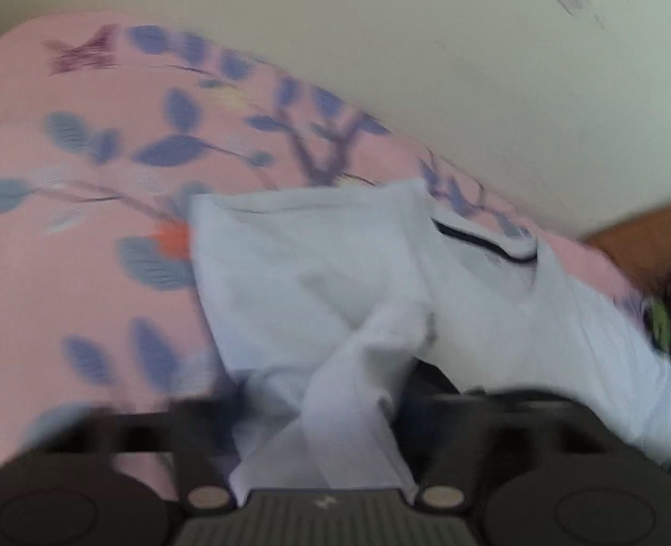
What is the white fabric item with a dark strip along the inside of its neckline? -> It appears to be a white shirt.
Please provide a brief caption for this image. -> White shirt on a pink floral bedsheet, before a robotic gripper
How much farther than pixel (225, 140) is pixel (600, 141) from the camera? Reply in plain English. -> Subtracting the depth of pixel (225, 140) from that of pixel (600, 141) gives 4.9 centimeters.
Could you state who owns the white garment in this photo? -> The owner of the white garment cannot be determined from the photo.
